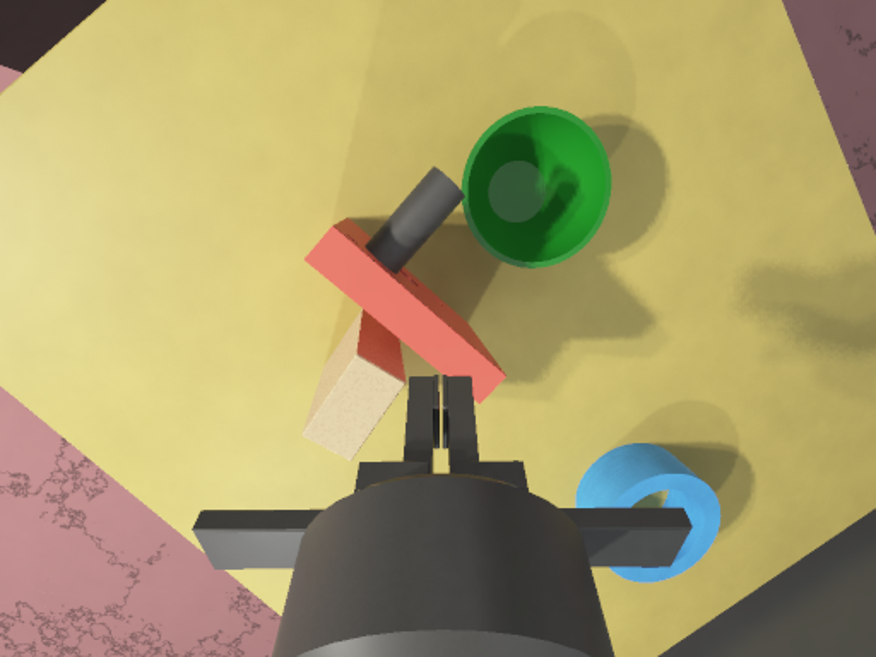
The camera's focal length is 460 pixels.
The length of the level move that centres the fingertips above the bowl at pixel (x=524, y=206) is 4.2 inches.
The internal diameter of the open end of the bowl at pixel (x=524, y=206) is 3.5 inches.
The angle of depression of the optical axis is 73 deg.
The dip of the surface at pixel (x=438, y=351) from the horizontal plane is 0 deg.
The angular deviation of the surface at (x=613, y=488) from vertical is 1 deg.
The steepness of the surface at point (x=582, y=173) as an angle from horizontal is 63 deg.
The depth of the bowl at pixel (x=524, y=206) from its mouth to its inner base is 1.7 inches.
